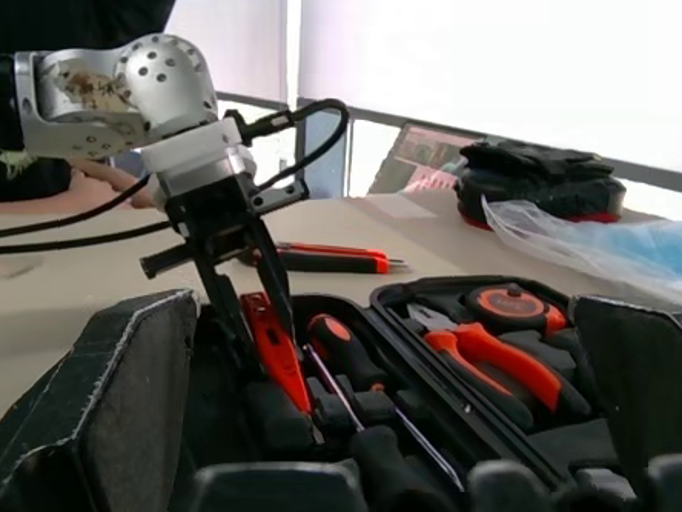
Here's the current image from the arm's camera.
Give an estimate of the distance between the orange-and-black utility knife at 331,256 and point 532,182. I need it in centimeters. about 28.1 centimeters
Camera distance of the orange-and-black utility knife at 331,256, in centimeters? about 53.5 centimeters
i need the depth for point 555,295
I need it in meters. about 0.439 meters
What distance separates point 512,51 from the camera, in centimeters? about 107.4 centimeters
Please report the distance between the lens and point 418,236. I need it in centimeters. about 65.8 centimeters
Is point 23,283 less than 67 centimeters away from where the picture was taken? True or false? true
